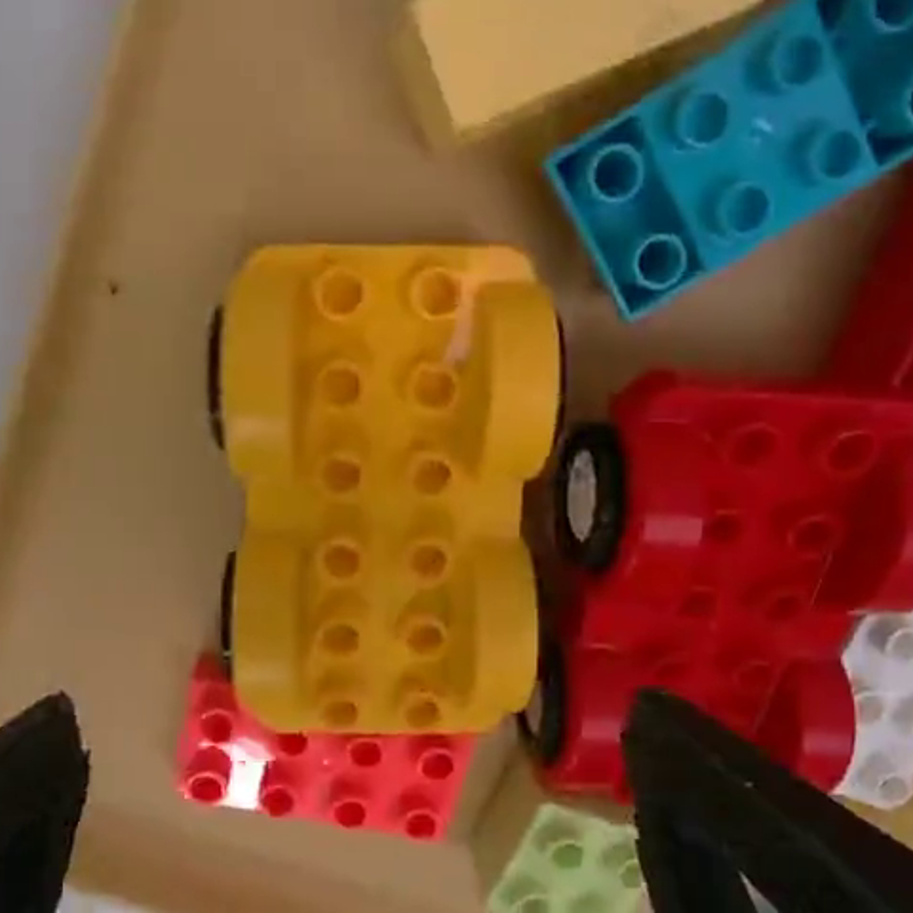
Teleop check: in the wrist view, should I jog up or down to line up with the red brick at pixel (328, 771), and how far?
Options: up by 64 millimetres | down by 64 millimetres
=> down by 64 millimetres
